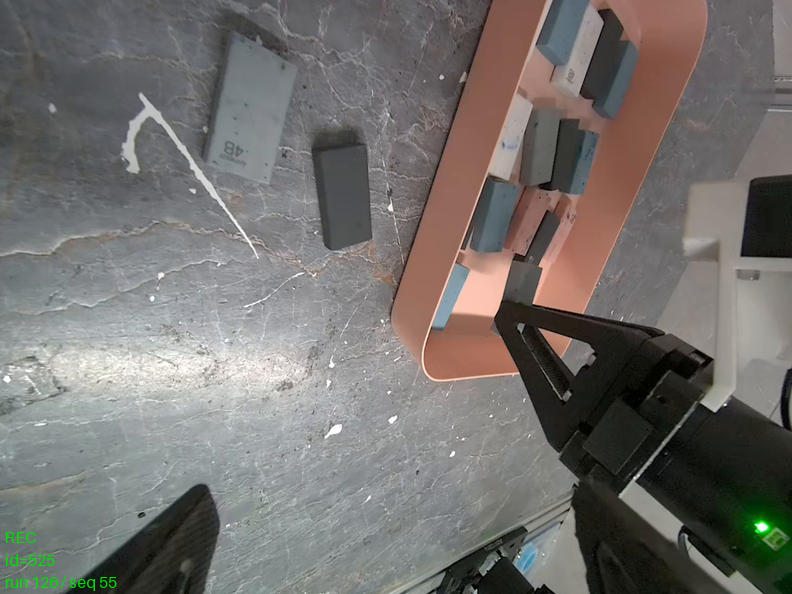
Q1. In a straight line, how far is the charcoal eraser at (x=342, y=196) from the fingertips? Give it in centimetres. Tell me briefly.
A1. About 12.9 cm.

